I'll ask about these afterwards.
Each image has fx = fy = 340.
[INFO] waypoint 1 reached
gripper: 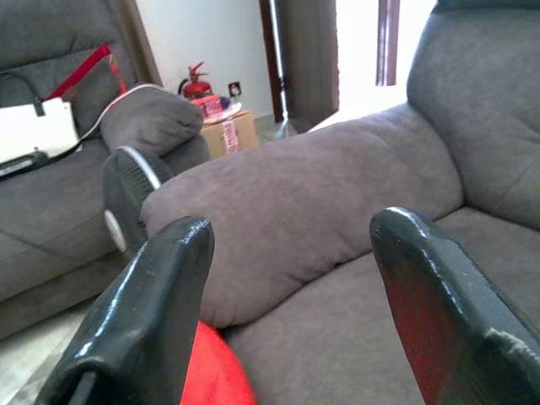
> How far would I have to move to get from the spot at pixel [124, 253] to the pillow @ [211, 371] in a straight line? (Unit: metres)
0.489
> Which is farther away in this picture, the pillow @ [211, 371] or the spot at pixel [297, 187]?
spot at pixel [297, 187]
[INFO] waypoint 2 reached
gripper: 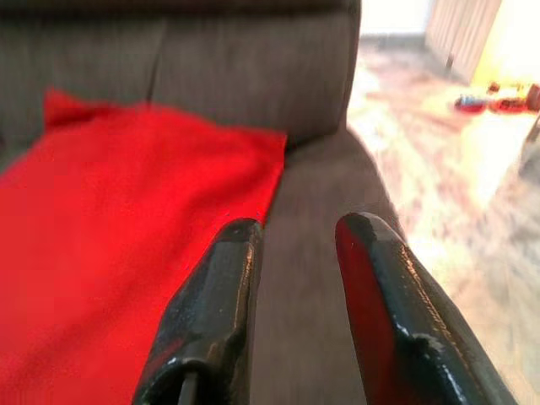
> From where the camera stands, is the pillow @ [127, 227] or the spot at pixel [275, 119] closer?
pillow @ [127, 227]
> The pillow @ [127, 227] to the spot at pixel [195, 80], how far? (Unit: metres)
0.245
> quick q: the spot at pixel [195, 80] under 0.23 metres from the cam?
Nope
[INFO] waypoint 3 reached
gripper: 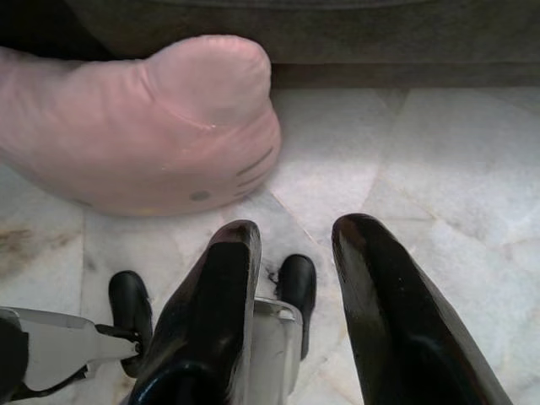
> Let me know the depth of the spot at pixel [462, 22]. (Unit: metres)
0.359
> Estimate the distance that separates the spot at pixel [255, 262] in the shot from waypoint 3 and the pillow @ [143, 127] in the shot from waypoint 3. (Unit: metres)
0.364
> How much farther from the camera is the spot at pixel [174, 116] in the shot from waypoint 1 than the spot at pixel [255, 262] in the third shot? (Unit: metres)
0.873
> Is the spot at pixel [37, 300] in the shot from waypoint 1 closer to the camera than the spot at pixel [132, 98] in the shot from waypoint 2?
Nope
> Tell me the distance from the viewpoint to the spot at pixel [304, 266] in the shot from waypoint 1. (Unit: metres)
0.483
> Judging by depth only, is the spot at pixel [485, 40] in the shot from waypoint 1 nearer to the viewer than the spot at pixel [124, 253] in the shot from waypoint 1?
Yep
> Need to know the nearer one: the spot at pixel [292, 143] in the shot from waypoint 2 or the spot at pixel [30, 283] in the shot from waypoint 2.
spot at pixel [30, 283] in the shot from waypoint 2
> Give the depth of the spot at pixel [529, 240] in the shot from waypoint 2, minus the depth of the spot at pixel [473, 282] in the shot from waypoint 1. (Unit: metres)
1.113
